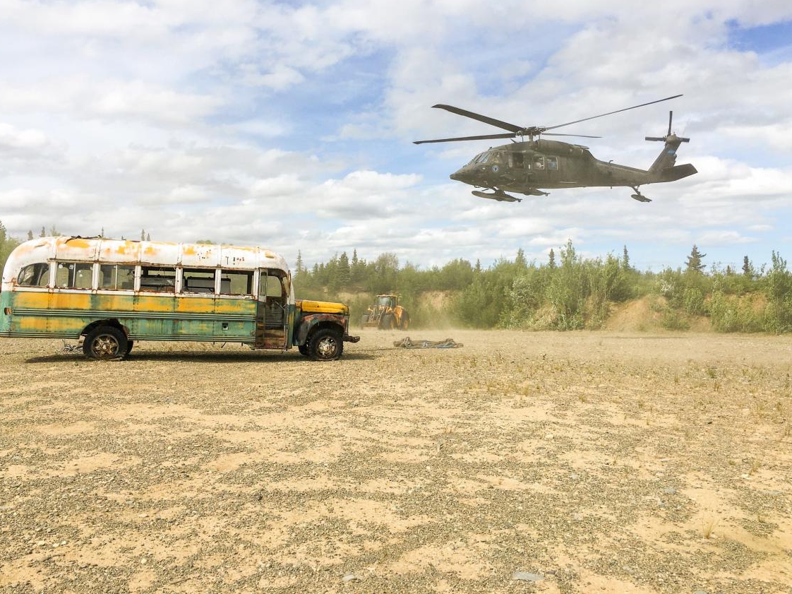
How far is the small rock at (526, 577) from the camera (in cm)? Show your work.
Opposite edges: (512, 574), (544, 578)
Physical size ≈ 23.4 cm
Size in pixels = √((544 - 512)² + (578 - 574)²) = 32 px
Focal length ≈ 600 px
Depth = focal length · physical size / size in pixels = 600 · 23.4 / 32 = 438.8 cm
